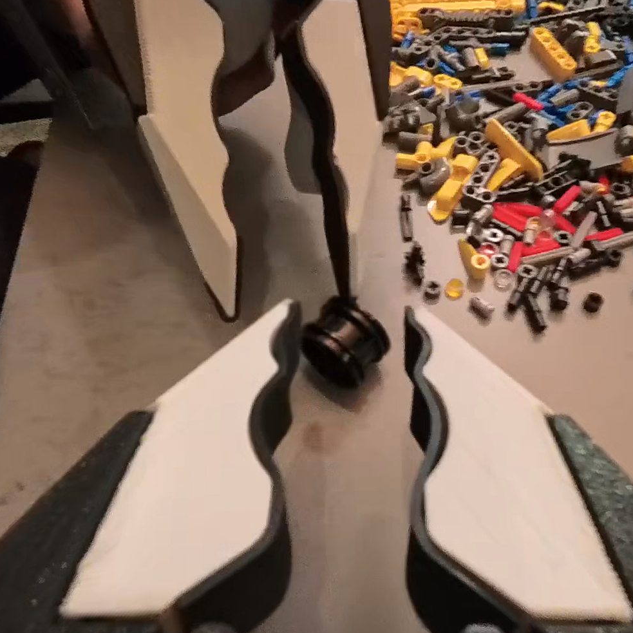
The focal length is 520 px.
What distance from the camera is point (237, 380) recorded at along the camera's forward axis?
0.338 ft

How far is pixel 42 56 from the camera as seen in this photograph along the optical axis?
0.30 meters

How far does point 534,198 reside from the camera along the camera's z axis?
24.0 centimetres

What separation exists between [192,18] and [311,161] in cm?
6.3

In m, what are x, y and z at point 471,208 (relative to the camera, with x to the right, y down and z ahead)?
(0.073, -0.049, 0.241)

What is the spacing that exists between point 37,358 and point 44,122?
0.22 metres

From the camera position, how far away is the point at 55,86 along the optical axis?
0.33 m

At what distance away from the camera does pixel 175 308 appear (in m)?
0.23

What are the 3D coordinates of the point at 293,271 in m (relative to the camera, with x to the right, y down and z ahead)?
(-0.009, -0.019, 0.235)

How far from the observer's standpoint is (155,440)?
8.9 cm

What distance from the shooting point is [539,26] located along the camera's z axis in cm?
30.6

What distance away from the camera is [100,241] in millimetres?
255

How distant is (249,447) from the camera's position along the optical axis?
0.282ft

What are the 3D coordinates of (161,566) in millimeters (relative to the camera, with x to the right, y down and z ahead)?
(-20, 33, 67)
